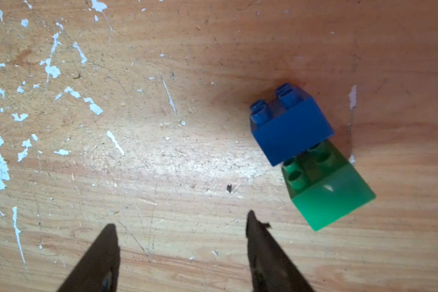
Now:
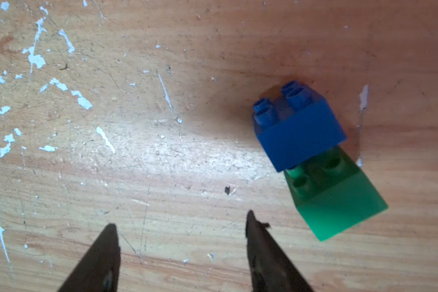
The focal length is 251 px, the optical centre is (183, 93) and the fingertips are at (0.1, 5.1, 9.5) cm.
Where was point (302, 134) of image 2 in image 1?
[293, 130]
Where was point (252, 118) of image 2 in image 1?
[249, 118]
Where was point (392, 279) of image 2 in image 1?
[390, 273]
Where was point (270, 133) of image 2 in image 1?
[264, 130]
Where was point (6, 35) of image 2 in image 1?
[26, 48]
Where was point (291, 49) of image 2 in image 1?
[284, 54]
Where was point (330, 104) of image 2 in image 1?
[319, 102]
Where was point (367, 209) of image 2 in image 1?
[357, 200]
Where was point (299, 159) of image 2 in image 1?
[291, 154]
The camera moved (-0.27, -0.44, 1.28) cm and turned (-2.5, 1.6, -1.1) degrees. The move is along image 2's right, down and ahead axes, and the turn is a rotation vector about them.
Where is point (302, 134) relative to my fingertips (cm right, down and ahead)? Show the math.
In image 1: (293, 130)
Lens distortion: small
Without the rotation = (293, 130) rotated by (2.5, -1.6, 1.1) degrees = (284, 121)
Disparity in x = 284 - 302 = -18 px
Pixels from centre = 284 - 183 = 101 px
Depth = (focal length × move right - pixels from centre × move ahead) / disparity = (251 × (-0.27) - 101 × 1.28) / (-18) = (-67.77 - 129.28) / (-18) = -197.05 / (-18) = 10.9 cm
Right of the camera = (x - centre x) × depth / focal length = (302 - 183) × 10.9 / 251 = 5.2 cm
Down from the camera = (y - centre y) × depth / focal length = (134 - 93) × 10.9 / 251 = 1.8 cm
Offset = (right, down, depth) - fingertips = (5.2, 1.8, 10.9) - (0.1, 5.1, 9.5) = (5.1, -3.3, 1.4) cm
Between the fingers? no
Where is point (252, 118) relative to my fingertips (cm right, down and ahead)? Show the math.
In image 1: (249, 118)
Lens distortion: small
Without the rotation = (249, 118) rotated by (2.5, -1.6, 1.1) degrees = (241, 108)
Disparity in x = 241 - 252 = -11 px
Pixels from centre = 241 - 183 = 58 px
Depth = (focal length × move right - pixels from centre × move ahead) / disparity = (251 × (-0.27) - 58 × 1.28) / (-11) = (-67.77 - 74.24) / (-11) = -142.01 / (-11) = 12.9 cm
Right of the camera = (x - centre x) × depth / focal length = (252 - 183) × 12.9 / 251 = 3.5 cm
Down from the camera = (y - centre y) × depth / focal length = (118 - 93) × 12.9 / 251 = 1.3 cm
Offset = (right, down, depth) - fingertips = (3.5, 1.3, 12.9) - (0.1, 5.1, 9.5) = (3.4, -3.8, 3.4) cm
Between the fingers? no
